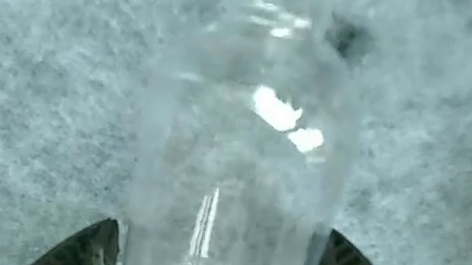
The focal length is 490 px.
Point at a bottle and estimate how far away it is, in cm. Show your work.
Pixel: (250, 133)
Opposite edges: (138, 162), (338, 196)
Apparent span = sqrt((338 - 138)^2 + (196 - 162)^2) = 203 px
Actual span ≈ 4.9 cm
Depth = focal length * actual span / apparent span = 490 * 4.9 / 203 = 11.8 cm
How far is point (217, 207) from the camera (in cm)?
11.8
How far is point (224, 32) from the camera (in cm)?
10.9
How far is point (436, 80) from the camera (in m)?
0.109
